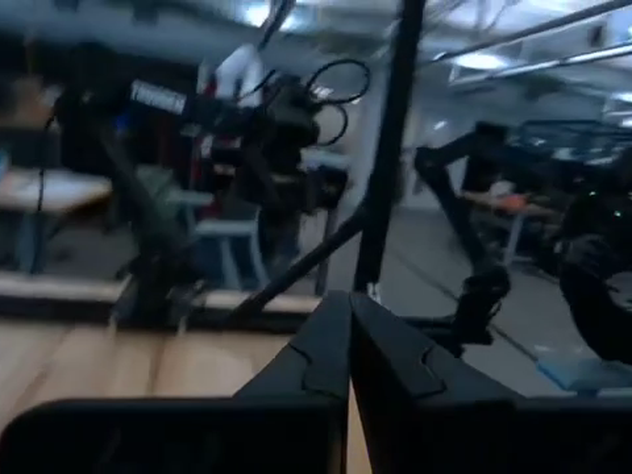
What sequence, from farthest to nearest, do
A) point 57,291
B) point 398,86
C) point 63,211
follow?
point 63,211 → point 57,291 → point 398,86

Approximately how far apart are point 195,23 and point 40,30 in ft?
4.526

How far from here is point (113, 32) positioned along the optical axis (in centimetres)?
399.0

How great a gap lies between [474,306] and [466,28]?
409.9 cm

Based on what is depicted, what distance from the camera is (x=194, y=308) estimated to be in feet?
2.494

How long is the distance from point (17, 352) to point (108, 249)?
3526 millimetres

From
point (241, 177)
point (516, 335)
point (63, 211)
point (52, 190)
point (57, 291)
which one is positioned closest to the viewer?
point (241, 177)

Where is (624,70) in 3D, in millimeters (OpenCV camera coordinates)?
(2936, -1583, 4076)

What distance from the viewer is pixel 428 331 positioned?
89.6 centimetres

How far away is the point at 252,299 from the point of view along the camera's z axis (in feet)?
2.411

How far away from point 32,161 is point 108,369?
3.017m

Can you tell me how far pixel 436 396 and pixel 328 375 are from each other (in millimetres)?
16

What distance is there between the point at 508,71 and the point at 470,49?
439 mm

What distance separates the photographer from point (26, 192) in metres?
1.842

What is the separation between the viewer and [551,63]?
4153 millimetres

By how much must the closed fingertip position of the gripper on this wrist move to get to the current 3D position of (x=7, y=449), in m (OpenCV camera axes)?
(-0.035, -0.002, -0.074)

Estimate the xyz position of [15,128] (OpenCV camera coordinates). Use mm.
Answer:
(-2117, -763, 2944)

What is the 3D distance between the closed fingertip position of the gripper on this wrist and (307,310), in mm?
763

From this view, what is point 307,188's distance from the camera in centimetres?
55.6

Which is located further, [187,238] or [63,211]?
[63,211]

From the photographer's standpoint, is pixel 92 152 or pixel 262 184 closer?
pixel 262 184

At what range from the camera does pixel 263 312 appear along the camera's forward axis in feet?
2.647

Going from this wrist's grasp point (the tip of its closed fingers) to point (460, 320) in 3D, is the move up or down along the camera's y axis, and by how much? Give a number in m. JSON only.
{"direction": "down", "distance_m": 0.157}

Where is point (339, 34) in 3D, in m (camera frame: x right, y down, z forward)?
(0.220, -1.946, 4.115)

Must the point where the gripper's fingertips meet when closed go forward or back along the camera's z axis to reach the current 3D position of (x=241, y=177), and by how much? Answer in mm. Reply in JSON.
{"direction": "forward", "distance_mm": 420}

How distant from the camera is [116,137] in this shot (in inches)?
26.16

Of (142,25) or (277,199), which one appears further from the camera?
(142,25)
